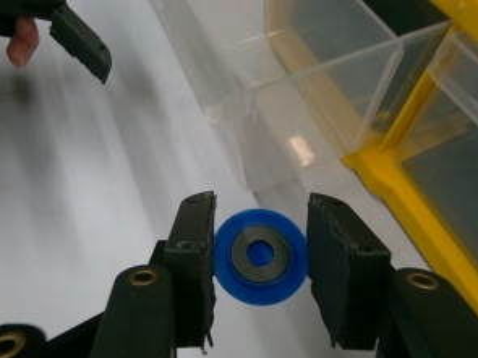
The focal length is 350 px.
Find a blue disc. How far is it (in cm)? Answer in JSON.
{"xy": [256, 292], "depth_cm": 8.4}
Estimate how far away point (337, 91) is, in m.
0.142
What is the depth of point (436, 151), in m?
0.170
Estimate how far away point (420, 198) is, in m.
0.190
